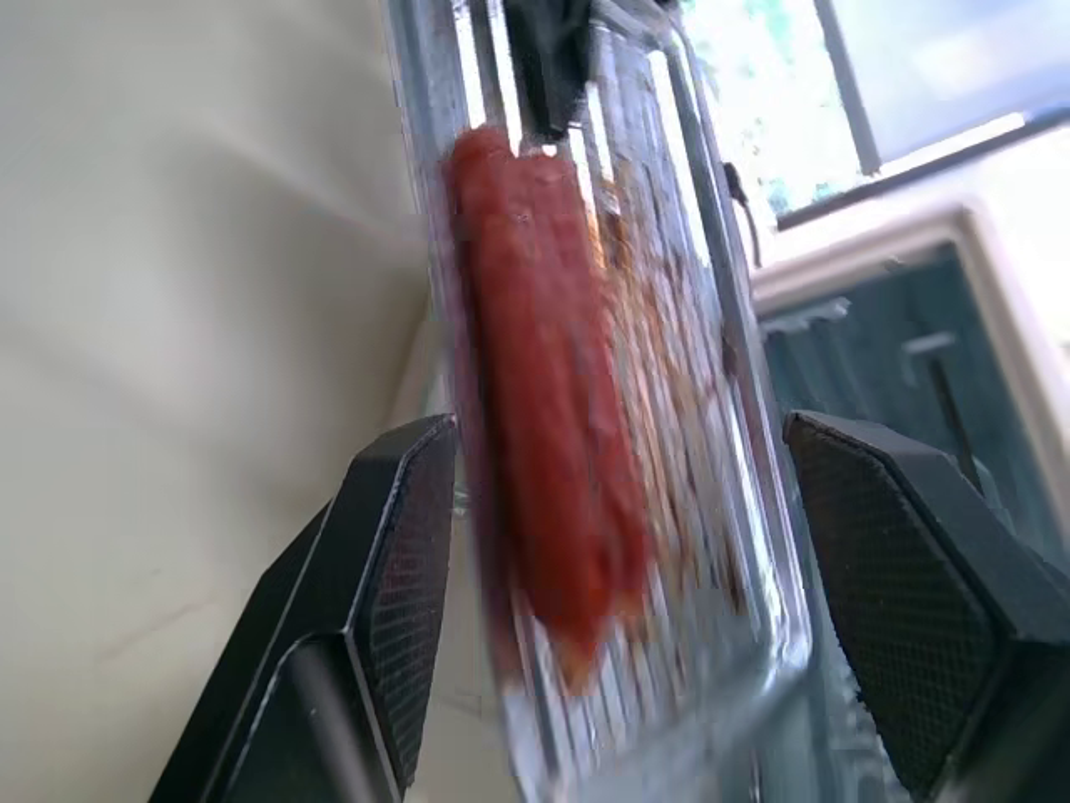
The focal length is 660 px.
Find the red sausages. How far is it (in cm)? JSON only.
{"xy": [545, 368], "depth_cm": 10.9}
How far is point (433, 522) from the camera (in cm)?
8.5
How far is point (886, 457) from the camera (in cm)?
7.6
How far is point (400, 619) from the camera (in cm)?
6.9
